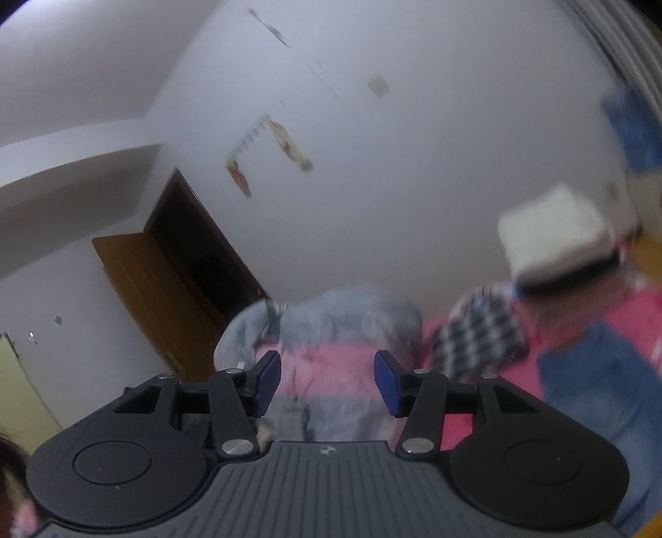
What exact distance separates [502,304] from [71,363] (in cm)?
220.8

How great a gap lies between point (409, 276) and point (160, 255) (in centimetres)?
191.7

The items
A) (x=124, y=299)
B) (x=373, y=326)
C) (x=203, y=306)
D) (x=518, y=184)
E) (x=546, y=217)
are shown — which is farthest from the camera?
(x=203, y=306)

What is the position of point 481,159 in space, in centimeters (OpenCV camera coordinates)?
(71.7, -58.3, 124.9)

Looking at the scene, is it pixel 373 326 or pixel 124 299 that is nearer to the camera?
pixel 373 326

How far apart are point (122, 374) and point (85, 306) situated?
0.529 meters

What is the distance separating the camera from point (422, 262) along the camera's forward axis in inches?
61.92

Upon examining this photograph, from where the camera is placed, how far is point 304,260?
185.4cm

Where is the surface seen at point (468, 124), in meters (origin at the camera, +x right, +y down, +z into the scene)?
(0.653, -0.738, 1.203)

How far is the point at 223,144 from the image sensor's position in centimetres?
175.6

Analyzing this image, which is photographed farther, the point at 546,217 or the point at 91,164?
the point at 91,164

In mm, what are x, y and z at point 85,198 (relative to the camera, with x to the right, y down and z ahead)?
(-1947, -685, 1855)

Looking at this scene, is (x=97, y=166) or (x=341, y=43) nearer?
(x=341, y=43)

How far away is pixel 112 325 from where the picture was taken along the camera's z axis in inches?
68.06

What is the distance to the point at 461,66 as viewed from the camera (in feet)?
3.569

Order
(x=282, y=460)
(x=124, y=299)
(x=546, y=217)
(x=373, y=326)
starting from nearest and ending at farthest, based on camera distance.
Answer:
(x=282, y=460)
(x=546, y=217)
(x=373, y=326)
(x=124, y=299)

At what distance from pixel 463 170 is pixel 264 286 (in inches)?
56.01

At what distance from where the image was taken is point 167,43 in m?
1.404

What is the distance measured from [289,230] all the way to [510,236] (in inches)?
55.84

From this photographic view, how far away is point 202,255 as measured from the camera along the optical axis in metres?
2.173

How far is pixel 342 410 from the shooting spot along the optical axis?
0.565m

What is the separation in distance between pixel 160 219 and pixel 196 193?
49.5cm

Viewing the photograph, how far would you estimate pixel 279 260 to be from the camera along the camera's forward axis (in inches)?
75.90
